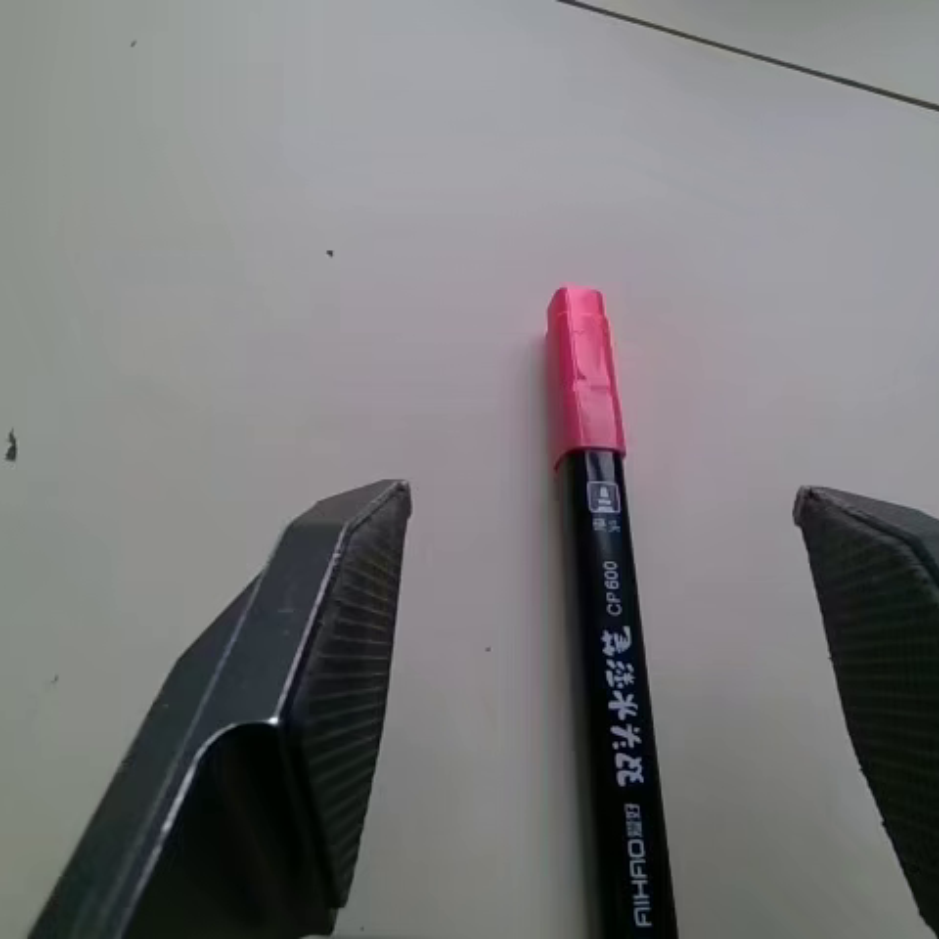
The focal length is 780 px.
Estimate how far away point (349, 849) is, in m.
0.070
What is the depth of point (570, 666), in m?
0.126
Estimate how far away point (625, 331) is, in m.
0.163
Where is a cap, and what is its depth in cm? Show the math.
Pixel: (580, 372)
Endpoints: (546, 378), (614, 370)
Span in pixels = √((614 − 546)² + (378 − 370)²) = 68 px
True span ≈ 1.3 cm
Distance from the camera = focal length × true span / span in pixels = 780 × 1.3 / 68 = 14.9 cm
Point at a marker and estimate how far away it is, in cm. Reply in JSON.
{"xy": [615, 646], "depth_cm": 11.9}
